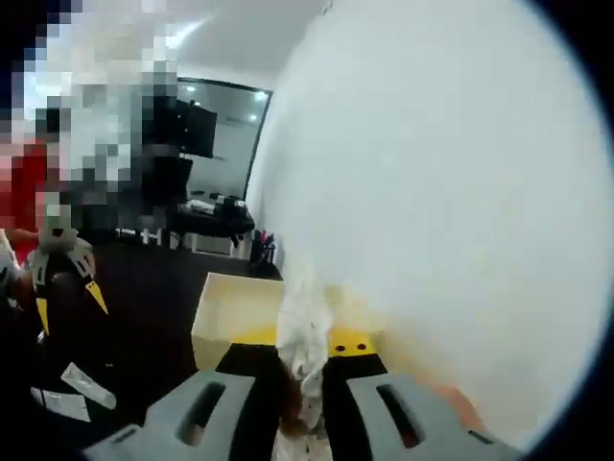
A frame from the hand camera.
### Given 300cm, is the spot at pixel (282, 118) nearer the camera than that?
Yep.

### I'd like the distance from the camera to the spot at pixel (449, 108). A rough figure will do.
17cm.

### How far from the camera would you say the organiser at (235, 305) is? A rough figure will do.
22cm.

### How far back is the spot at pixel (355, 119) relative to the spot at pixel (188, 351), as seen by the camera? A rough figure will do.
12cm.

